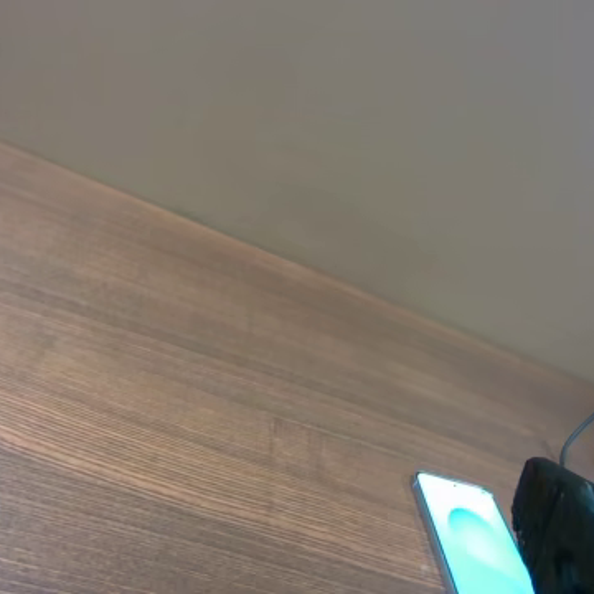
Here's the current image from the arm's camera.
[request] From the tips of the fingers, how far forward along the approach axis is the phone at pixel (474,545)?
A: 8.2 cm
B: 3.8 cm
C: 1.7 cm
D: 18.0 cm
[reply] D: 18.0 cm
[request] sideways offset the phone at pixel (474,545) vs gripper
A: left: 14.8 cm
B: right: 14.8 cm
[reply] B: right: 14.8 cm
